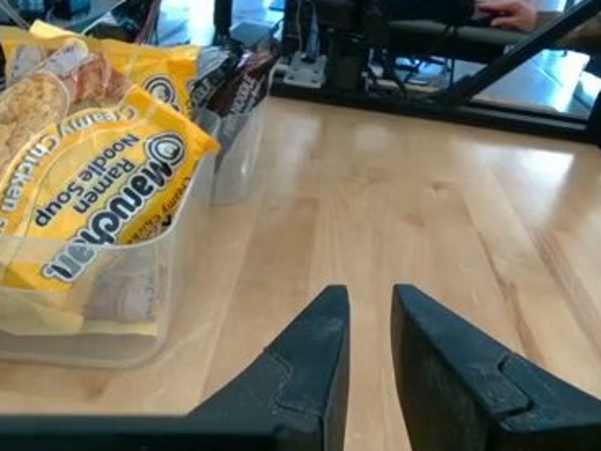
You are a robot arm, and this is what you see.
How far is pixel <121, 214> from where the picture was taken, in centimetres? 28.3 centimetres, roughly.
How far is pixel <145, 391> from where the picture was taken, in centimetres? 25.0 centimetres, roughly.
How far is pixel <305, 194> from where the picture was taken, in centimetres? 44.1 centimetres, roughly.
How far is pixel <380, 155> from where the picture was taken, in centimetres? 54.9 centimetres, roughly.
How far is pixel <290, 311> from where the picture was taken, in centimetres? 31.8 centimetres, roughly.
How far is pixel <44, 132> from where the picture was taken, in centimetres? 28.9 centimetres, roughly.
